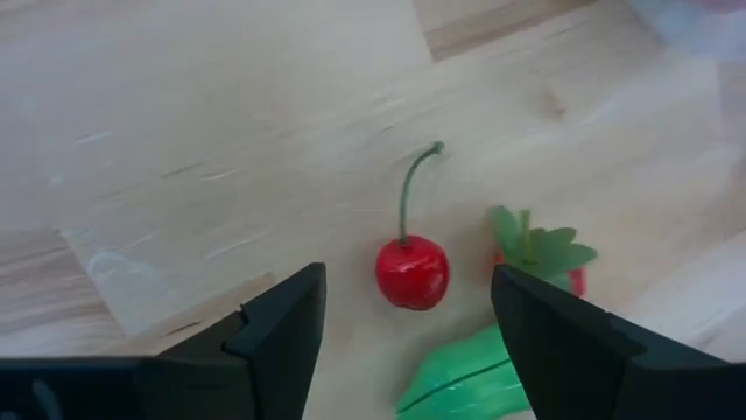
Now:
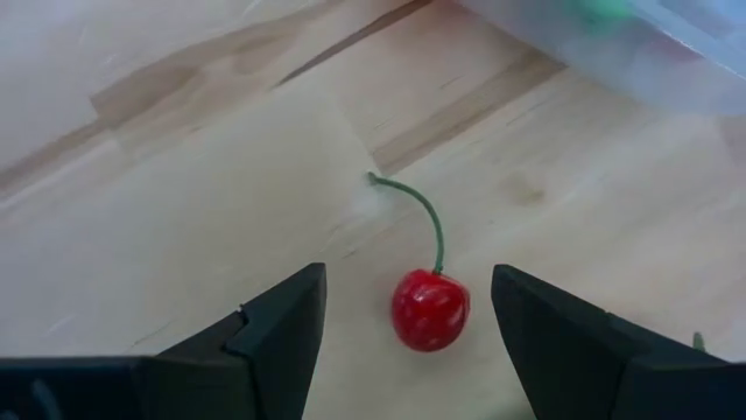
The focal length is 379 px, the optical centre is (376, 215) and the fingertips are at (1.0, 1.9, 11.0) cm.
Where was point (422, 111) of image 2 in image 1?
[476, 5]
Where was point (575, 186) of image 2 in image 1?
[592, 110]
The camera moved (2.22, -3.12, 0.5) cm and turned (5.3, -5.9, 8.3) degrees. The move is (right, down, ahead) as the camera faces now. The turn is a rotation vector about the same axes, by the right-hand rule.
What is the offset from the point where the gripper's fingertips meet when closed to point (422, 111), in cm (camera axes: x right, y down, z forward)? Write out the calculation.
Same point in image 1: (476, 5)
Lens distortion: small
Corrected for the turn = (476, 5) rotated by (-5.3, 5.9, -8.3) degrees = (484, 29)
Shift in y = 29 − 111 = -82 px
Pixels from centre = 29 − 215 = -186 px
Depth = (focal length × move down − pixels from centre × move ahead) ÷ shift = (379 × (-3.12) − (-186) × 0.5) ÷ (-82) = (-1182.48 − (-93)) ÷ (-82) = -1089.48 ÷ (-82) = 13.3 cm
Right of the camera = (x − centre x) × depth ÷ focal length = (422 − 376) × 13.3 ÷ 379 = 1.6 cm
Down from the camera = (y − centre y) × depth ÷ focal length = (111 − 215) × 13.3 ÷ 379 = -3.6 cm
From the fingertips = (right, down, depth) − fingertips = (1.6, -3.6, 13.3) − (1.0, 1.9, 11.0) = (0.6, -5.5, 2.3) cm
Between the fingers? no
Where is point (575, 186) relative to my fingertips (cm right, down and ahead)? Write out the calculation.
Same point in image 1: (592, 110)
Lens distortion: small
Corrected for the turn = (592, 110) rotated by (-5.3, 5.9, -8.3) degrees = (624, 108)
Shift in y = 108 − 186 = -78 px
Pixels from centre = 108 − 215 = -107 px
Depth = (focal length × move down − pixels from centre × move ahead) ÷ shift = (379 × (-3.12) − (-107) × 0.5) ÷ (-78) = (-1182.48 − (-53.5)) ÷ (-78) = -1128.98 ÷ (-78) = 14.5 cm
Right of the camera = (x − centre x) × depth ÷ focal length = (575 − 376) × 14.5 ÷ 379 = 7.6 cm
Down from the camera = (y − centre y) × depth ÷ focal length = (186 − 215) × 14.5 ÷ 379 = -1.1 cm
From the fingertips = (right, down, depth) − fingertips = (7.6, -1.1, 14.5) − (1.0, 1.9, 11.0) = (6.6, -3.0, 3.5) cm
Between the fingers? no
